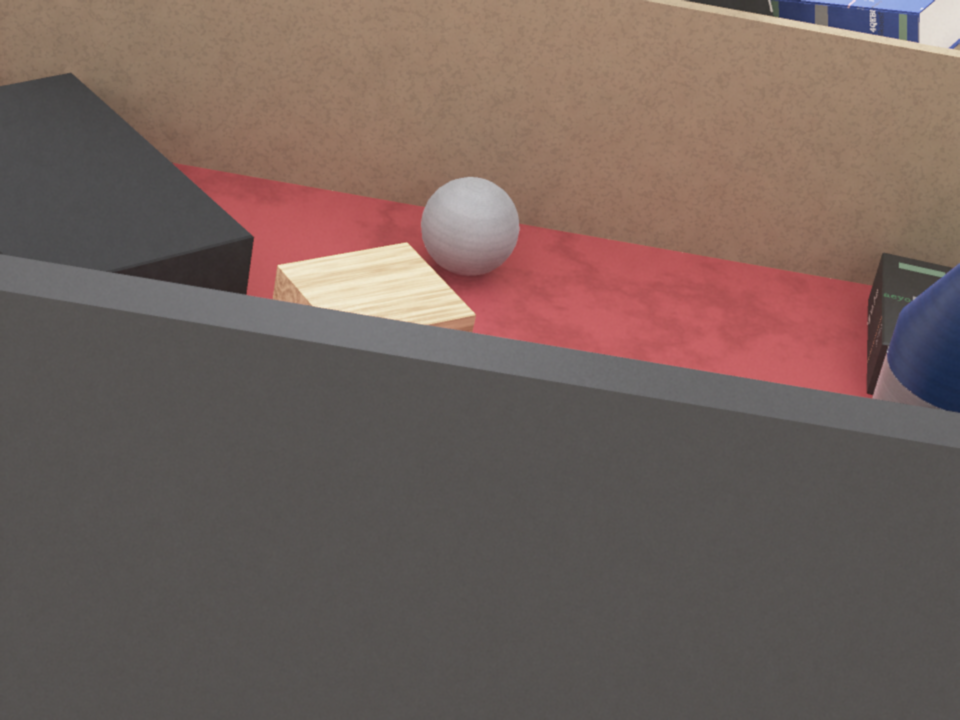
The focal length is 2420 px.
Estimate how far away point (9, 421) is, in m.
0.767
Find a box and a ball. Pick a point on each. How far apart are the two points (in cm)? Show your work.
Box: pixel (106, 194), depth ≈ 98.8 cm
Ball: pixel (470, 226), depth ≈ 103.0 cm
Difference in the image plane ≈ 14.9 cm
Depth difference = 103.0 − 98.8 = 4.2 cm
Distance = √(difference in the image plane² + depth difference²) = √(14.9² + 4.2²) = 15.5 cm
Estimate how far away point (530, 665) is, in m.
0.814
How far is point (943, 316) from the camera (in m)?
0.865
